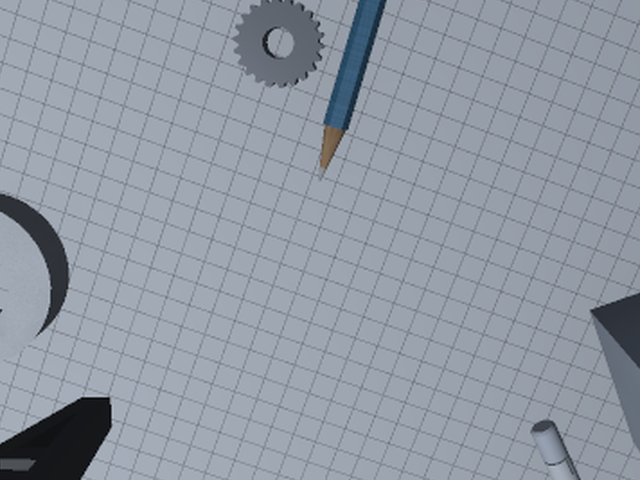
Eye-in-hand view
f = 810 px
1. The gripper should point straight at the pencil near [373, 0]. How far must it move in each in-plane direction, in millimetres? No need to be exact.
6 mm to the left and 73 mm up.
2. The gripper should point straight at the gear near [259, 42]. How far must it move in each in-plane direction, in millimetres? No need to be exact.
45 mm to the left and 58 mm up.
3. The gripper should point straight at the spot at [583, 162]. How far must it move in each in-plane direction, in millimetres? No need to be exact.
73 mm to the right and 14 mm up.
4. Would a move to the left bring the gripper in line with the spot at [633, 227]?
No.
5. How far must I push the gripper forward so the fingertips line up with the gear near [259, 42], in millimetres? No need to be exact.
~160 mm.
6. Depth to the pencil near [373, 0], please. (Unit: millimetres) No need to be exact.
~282 mm.
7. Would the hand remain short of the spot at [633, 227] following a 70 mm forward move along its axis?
Yes.
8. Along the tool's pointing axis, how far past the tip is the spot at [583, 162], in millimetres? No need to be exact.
~178 mm.
